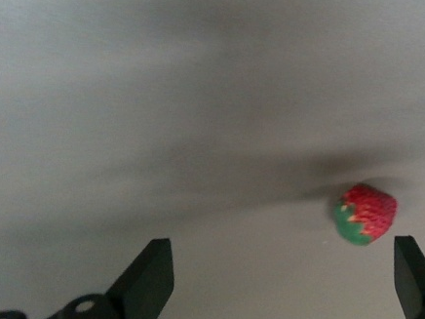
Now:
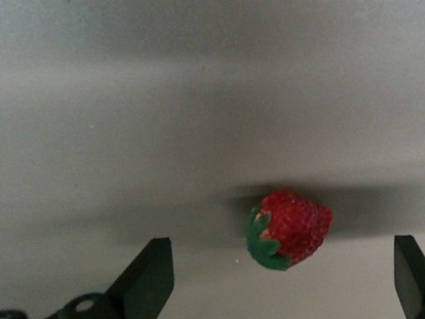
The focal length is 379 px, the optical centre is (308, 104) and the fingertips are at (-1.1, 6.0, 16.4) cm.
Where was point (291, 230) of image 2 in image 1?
[371, 215]
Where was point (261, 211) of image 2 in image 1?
[346, 203]
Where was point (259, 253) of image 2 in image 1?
[347, 234]
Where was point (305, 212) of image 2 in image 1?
[379, 201]
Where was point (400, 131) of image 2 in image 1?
out of view
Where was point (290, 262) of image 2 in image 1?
[371, 239]
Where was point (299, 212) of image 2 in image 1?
[375, 202]
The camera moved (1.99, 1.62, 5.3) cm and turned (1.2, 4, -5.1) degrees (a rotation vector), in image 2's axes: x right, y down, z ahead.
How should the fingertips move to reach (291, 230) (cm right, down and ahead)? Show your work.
Match in image 1: (371, 215)
Lens distortion: small
Corrected for the turn = (371, 215) rotated by (-1.2, -4, 5.1) degrees = (334, 227)
Parallax in x = 334 - 291 = 43 px
Pixels from centre = 334 - 308 = 26 px
Depth = (focal length * move right - pixels from centre * move ahead) / parallax = (379 * 1.99 - 26 * 5.3) / 43 = (754.21 - 137.8) / 43 = 616.41 / 43 = 14.3 cm
Right of the camera = (x - centre x) * depth / focal length = (291 - 308) * 14.3 / 379 = -0.6 cm
Down from the camera = (y - centre y) * depth / focal length = (230 - 104) * 14.3 / 379 = 4.8 cm
From the fingertips = (right, down, depth) - fingertips = (-0.6, 4.8, 14.3) - (-1.1, 6.0, 16.4) = (0.5, -1.2, -2.1) cm
If I closed now, would that point be between the fingertips? maybe
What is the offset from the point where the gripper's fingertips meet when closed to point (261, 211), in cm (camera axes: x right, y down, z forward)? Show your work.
Match in image 1: (346, 203)
Lens distortion: small
Corrected for the turn = (346, 203) rotated by (-1.2, -4, 5.1) degrees = (310, 213)
Parallax in x = 310 - 261 = 49 px
Pixels from centre = 310 - 308 = 2 px
Depth = (focal length * move right - pixels from centre * move ahead) / parallax = (379 * 1.99 - 2 * 5.3) / 49 = (754.21 - 10.6) / 49 = 743.61 / 49 = 15.2 cm
Right of the camera = (x - centre x) * depth / focal length = (261 - 308) * 15.2 / 379 = -1.9 cm
Down from the camera = (y - centre y) * depth / focal length = (211 - 104) * 15.2 / 379 = 4.3 cm
From the fingertips = (right, down, depth) - fingertips = (-1.9, 4.3, 15.2) - (-1.1, 6.0, 16.4) = (-0.8, -1.7, -1.2) cm
If I closed now, would that point be between the fingertips? no
